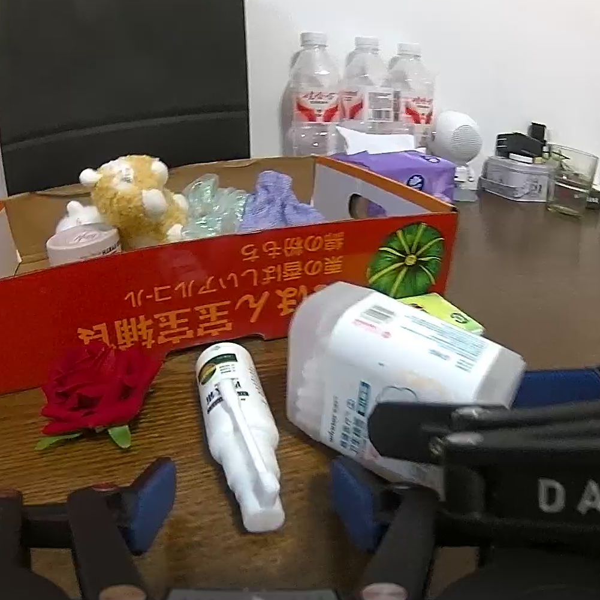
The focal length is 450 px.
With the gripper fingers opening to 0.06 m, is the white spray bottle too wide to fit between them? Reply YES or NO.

NO

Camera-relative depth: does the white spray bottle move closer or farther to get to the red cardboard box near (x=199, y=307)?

Farther

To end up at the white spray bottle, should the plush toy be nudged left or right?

Right

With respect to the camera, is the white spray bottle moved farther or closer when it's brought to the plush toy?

Farther

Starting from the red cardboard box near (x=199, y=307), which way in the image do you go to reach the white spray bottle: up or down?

Down

